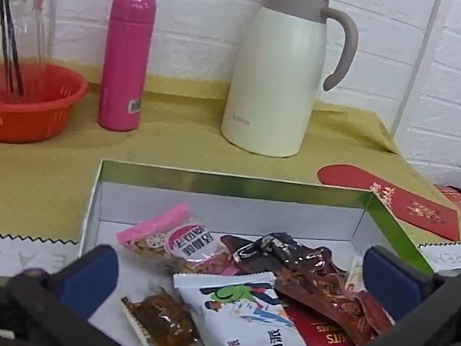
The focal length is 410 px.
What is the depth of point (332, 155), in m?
0.661
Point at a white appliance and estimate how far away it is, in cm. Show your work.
Position in the image: (281, 58)
Opposite edges: (240, 50), (334, 86)
Apparent size = √((334 - 240)² + (86 - 50)²) = 101 px
True size ≈ 14.5 cm
Depth = focal length · true size / apparent size = 410 · 14.5 / 101 = 58.9 cm
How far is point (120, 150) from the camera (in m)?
0.506
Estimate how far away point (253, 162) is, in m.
0.577
